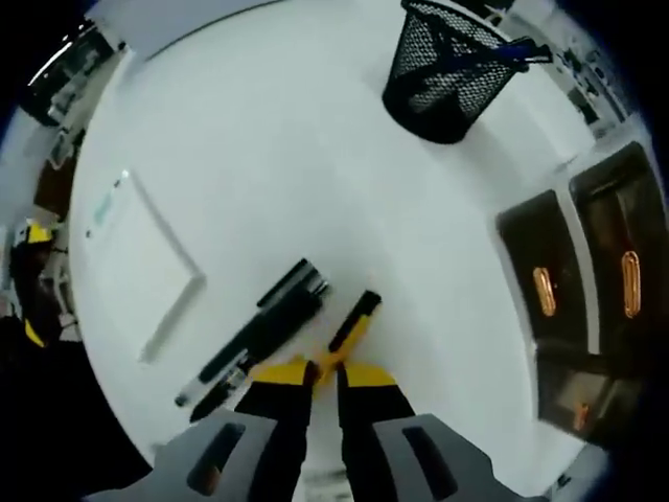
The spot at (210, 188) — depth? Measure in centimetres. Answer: 14
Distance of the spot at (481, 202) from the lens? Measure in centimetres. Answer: 13
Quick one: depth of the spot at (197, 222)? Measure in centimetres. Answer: 13
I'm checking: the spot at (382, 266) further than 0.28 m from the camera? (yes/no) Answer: no
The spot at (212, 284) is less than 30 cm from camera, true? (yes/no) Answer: yes
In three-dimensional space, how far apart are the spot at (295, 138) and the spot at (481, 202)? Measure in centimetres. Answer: 15
